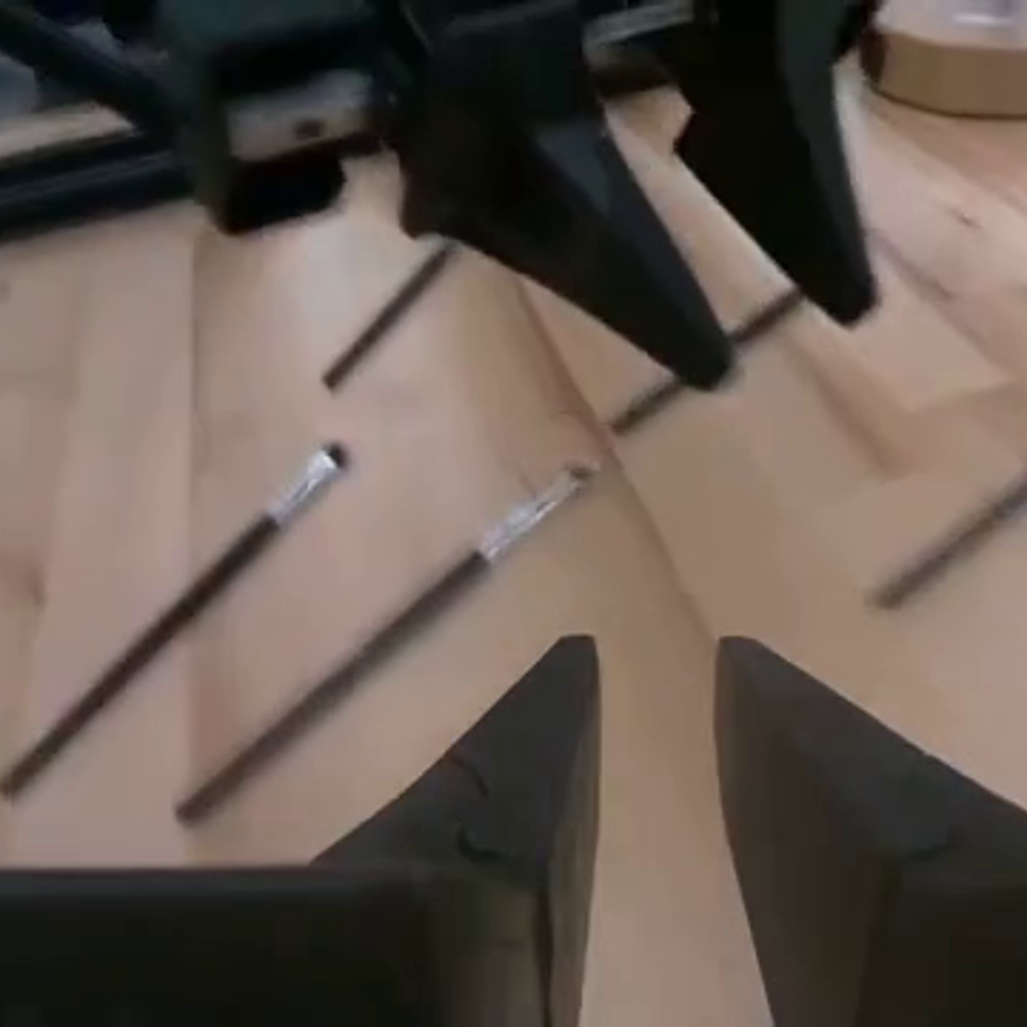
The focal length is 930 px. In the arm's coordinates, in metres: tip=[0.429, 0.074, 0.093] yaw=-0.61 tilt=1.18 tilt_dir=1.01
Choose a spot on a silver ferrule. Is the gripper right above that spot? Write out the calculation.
Silver ferrule: at (571, 483)
Spot straight below the gripper: (694, 1003)
Gap right in the image ≈ -0.024 m
Gap up in the image ≈ 0.154 m
Image right, in the arm's axes = (cos(yaw), sin(yaw)) = (cos(-0.61), sin(-0.61)) = (0.820, -0.573)
Image up, in the arm's axes = (-sin(yaw), cos(yaw)) = (0.573, 0.820)
Move = gap right · image right + gap up · image up = -0.024 · (0.820, -0.573) + 0.154 · (0.573, 0.820) = (0.069, 0.140) m
Goal = tip + move = (0.429, 0.074) + (0.069, 0.140) = (0.498, 0.214) m
Distance to move = √(0.069² + 0.140²) = 0.156 m
Lined up (within 0.02 m)? 0.156 ≥ 0.02, so no
